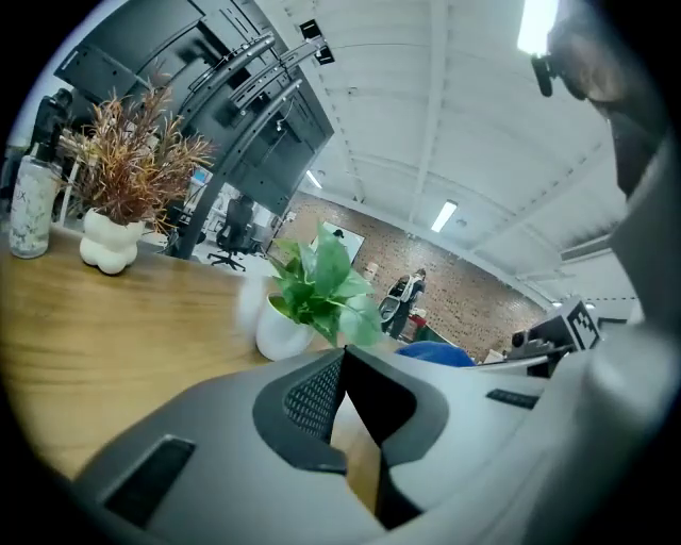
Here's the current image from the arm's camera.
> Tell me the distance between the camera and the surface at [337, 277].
0.18 m
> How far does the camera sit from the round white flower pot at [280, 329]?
0.20 m
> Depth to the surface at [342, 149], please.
2.45 m
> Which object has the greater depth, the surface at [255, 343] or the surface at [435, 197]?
the surface at [435, 197]
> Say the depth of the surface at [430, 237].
3.54 m
